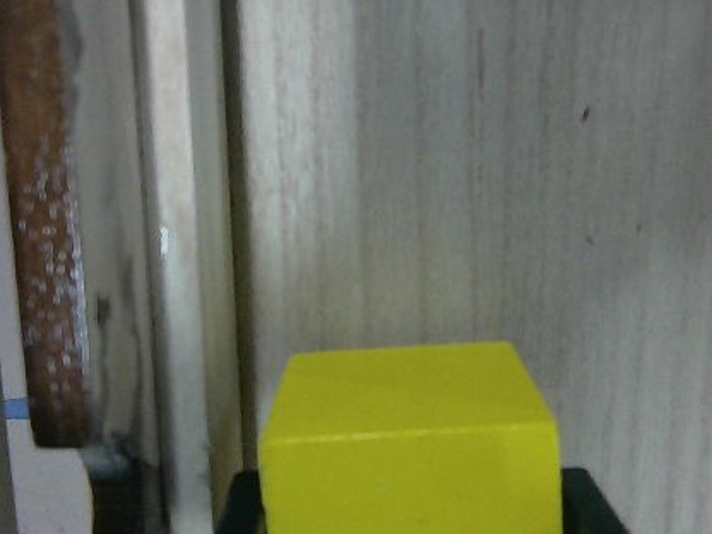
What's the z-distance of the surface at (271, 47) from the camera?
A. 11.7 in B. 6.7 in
B. 6.7 in
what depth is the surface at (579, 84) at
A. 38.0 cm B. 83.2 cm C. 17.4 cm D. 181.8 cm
C. 17.4 cm
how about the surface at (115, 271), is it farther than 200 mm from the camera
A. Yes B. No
B. No
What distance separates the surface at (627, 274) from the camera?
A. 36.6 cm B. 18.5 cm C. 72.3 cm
B. 18.5 cm
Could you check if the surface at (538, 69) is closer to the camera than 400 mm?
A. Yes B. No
A. Yes
